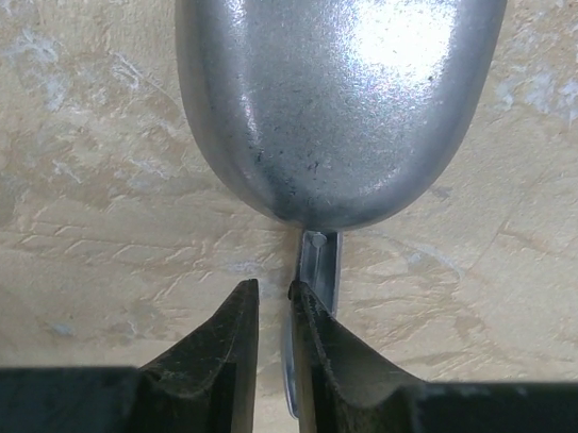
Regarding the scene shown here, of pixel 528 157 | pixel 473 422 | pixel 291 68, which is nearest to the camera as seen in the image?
pixel 473 422

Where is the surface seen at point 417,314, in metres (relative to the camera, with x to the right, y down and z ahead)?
(0.052, 0.040, 0.188)

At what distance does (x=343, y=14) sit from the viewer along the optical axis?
96mm

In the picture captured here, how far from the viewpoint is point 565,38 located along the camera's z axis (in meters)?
0.13

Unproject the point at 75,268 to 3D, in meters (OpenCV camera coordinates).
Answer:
(-0.078, 0.019, 0.165)

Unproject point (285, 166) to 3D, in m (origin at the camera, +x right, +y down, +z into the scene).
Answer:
(-0.001, -0.012, 0.110)

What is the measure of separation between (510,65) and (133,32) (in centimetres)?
10.5

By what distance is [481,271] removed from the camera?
0.18 meters

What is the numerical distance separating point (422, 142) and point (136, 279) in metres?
0.11

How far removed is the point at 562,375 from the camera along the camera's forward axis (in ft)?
0.70

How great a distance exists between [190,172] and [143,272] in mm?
46

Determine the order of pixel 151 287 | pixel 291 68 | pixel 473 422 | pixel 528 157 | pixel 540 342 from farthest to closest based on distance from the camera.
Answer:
pixel 540 342 > pixel 151 287 > pixel 528 157 > pixel 291 68 > pixel 473 422

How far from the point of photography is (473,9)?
10.0 cm

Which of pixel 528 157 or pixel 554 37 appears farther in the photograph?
pixel 528 157

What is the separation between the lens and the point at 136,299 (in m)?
0.17

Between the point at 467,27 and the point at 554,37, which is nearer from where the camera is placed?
the point at 467,27

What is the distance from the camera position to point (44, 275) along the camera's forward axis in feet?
0.54

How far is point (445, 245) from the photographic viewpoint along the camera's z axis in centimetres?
16.9

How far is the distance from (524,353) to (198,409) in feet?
0.66

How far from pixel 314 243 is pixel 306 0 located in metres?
0.08

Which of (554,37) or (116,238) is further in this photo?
(116,238)

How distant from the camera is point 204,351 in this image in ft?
0.29

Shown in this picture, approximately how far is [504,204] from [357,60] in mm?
90
